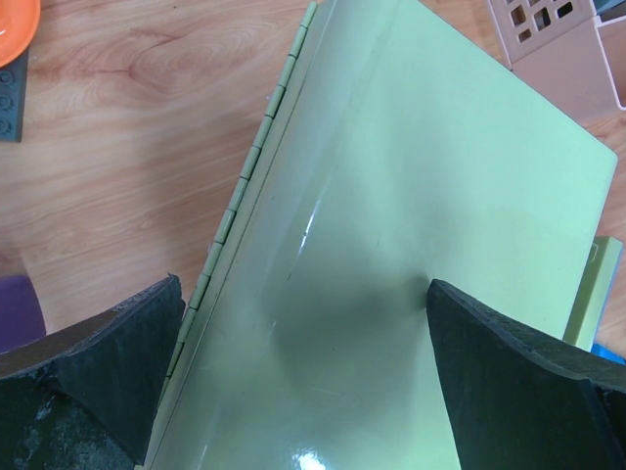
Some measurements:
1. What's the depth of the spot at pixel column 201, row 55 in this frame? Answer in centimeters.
31.9 cm
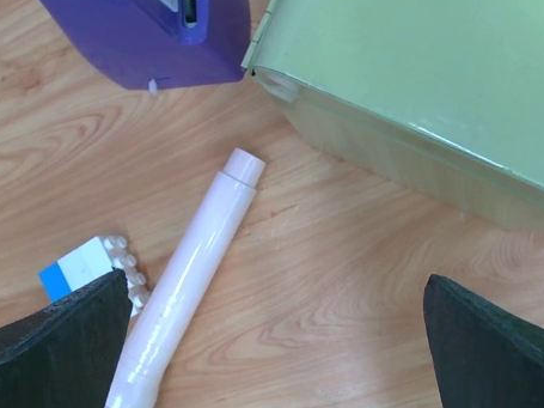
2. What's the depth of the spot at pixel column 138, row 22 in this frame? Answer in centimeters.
30.5 cm
